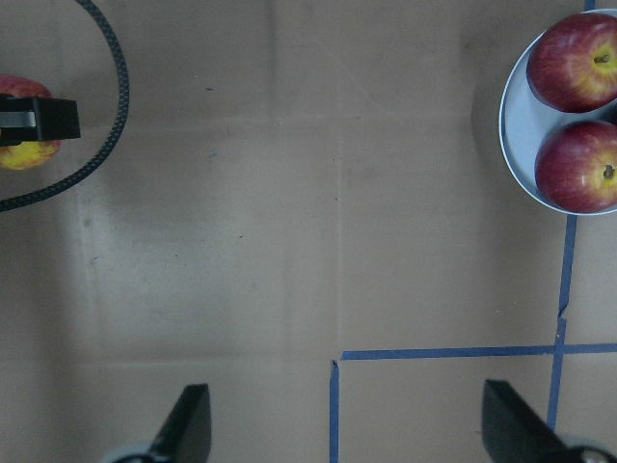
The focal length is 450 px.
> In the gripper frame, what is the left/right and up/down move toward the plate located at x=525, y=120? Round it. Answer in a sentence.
The gripper should go 19 cm right and 14 cm up.
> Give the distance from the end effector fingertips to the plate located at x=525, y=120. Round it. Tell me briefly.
36 cm from the fingertips.
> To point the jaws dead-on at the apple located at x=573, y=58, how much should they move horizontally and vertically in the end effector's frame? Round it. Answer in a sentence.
Go 19 cm right and 18 cm up.
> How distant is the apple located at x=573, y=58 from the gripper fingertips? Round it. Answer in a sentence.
I'd put it at 33 cm.
